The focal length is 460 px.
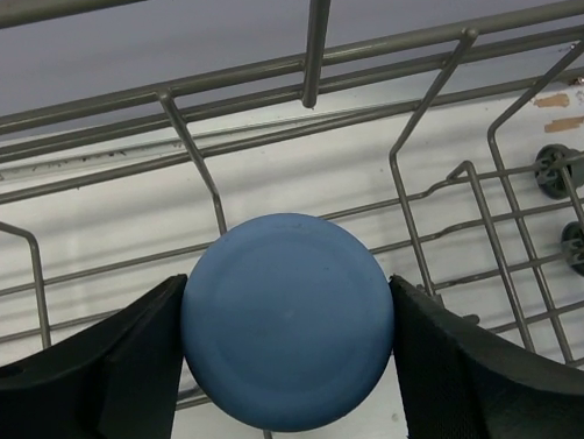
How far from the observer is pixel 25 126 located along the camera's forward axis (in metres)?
0.15

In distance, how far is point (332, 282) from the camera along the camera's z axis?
0.13 m

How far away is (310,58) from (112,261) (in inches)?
8.03

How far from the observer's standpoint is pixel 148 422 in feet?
0.34

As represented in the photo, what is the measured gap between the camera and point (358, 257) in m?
0.13

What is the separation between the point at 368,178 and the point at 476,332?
0.22 meters

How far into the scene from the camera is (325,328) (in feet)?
0.41

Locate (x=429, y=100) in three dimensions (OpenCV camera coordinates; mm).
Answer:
(63, -54, 208)

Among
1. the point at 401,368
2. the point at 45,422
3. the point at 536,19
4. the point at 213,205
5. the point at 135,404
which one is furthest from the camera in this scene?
the point at 213,205

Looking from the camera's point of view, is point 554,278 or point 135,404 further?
point 554,278

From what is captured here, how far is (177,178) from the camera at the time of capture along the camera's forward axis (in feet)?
1.00

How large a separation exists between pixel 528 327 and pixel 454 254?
64mm

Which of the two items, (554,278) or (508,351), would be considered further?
(554,278)

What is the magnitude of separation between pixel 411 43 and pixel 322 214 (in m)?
0.16

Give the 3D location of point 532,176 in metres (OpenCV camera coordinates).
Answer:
(0.164, -0.029, 0.310)

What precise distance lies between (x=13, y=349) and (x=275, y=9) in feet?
0.92

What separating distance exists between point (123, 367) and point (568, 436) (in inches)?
3.02

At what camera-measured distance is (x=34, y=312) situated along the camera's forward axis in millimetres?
284

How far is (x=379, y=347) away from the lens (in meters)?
0.12

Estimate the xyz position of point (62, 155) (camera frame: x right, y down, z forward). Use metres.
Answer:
(-0.154, -0.043, 0.305)

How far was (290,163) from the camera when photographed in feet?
1.01

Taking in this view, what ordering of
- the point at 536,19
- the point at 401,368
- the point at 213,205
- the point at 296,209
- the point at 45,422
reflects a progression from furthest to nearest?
the point at 296,209
the point at 213,205
the point at 536,19
the point at 401,368
the point at 45,422

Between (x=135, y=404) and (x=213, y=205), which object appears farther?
(x=213, y=205)
